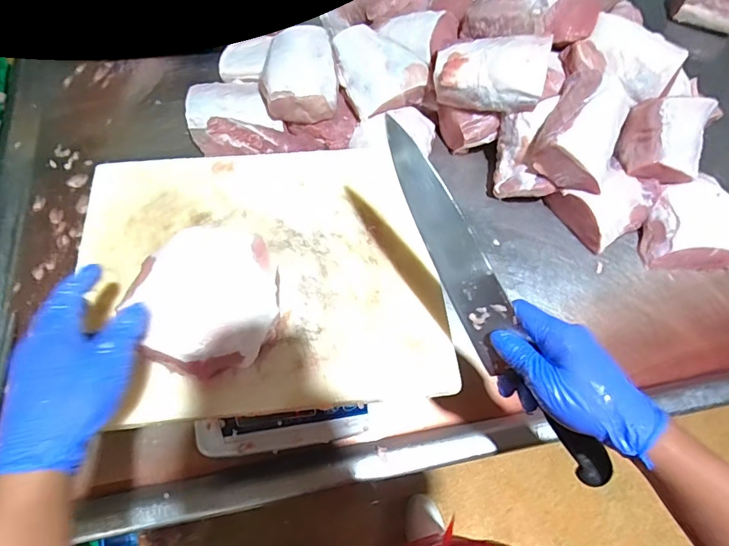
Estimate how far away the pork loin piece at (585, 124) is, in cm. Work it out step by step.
Edge pixels: (600, 72), (557, 188)
True span across the view ≈ 18.9 cm
Apparent span = √((600 - 557)² + (188 - 72)²) = 124 px
Focal length ≈ 460 px
Depth = focal length · true span / apparent span = 460 · 18.9 / 124 = 70.1 cm
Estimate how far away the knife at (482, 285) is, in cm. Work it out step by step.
Edge pixels: (386, 121), (604, 485)
True span across the view ≈ 38.0 cm
Apparent span = √((604 - 386)² + (485 - 121)²) = 424 px
Depth = focal length · true span / apparent span = 460 · 38.0 / 424 = 41.2 cm
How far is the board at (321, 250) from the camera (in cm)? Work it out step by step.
Edge pixels: (91, 294), (443, 291)
True span across the view ≈ 37.3 cm
Apparent span = √((443 - 91)² + (294 - 291)²) = 352 px
Depth = focal length · true span / apparent span = 460 · 37.3 / 352 = 48.7 cm
